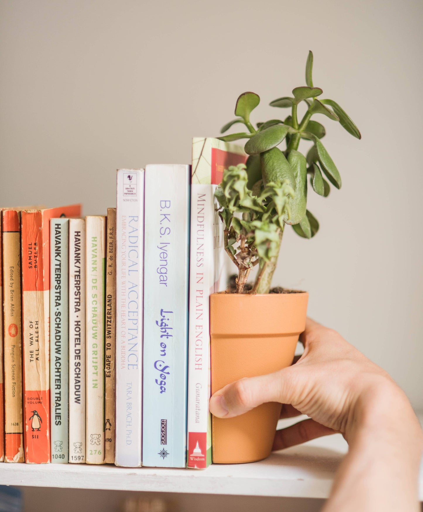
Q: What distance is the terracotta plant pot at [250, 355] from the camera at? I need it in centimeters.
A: 42.0 centimeters.
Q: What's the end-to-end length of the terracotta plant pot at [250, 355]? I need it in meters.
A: 0.120 meters.
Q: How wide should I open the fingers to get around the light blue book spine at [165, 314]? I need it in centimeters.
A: 3.0 centimeters.
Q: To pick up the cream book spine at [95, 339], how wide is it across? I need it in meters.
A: 0.012 meters.
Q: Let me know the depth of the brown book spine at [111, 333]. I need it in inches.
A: 16.7 inches.
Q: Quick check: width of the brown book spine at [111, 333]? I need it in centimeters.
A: 0.6 centimeters.
